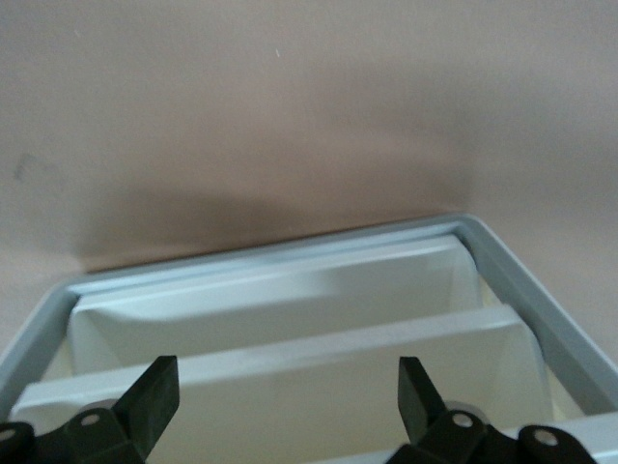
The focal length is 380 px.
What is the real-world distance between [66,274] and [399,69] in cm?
24.8

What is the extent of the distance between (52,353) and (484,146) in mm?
280

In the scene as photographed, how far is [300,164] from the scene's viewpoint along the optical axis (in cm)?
22.2

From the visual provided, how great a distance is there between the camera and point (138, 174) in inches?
8.51

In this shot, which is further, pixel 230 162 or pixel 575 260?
pixel 575 260

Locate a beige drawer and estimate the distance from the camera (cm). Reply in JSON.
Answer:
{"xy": [289, 362], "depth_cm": 18.4}

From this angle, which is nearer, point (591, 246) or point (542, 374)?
point (542, 374)

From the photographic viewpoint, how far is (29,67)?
180mm

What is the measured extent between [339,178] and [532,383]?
0.487 feet

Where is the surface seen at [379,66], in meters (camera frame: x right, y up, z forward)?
(0.035, 0.088, 0.193)

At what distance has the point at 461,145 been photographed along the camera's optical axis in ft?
0.73

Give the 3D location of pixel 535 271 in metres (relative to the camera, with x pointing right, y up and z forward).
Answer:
(0.173, -0.027, 0.288)

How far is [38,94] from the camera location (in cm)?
18.7

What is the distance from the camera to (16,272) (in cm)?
24.8

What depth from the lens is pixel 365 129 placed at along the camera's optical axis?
0.696 ft

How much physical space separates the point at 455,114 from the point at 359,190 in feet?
0.23

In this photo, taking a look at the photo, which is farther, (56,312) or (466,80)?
(56,312)

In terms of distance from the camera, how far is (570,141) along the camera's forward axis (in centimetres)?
22.8
